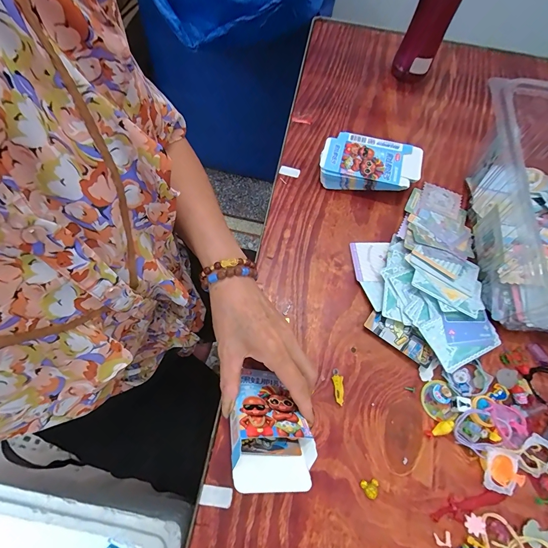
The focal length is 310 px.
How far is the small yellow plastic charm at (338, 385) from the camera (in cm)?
36.1
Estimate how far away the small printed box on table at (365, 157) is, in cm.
48.8
